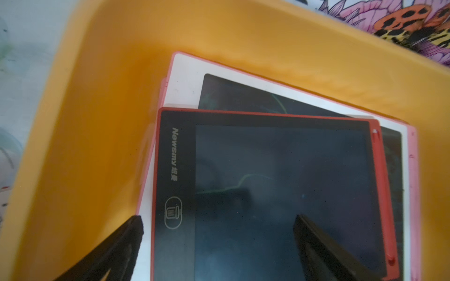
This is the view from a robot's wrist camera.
**If the pink tablet at (185,79) were nudged slightly to the right in the image, would the gap between it and the top tablet at (279,194) in the photo shrink?**
Yes

**To slide the pink tablet at (185,79) away from the top tablet at (279,194), which way do I push it, left or right, from the camera's view?**
Left

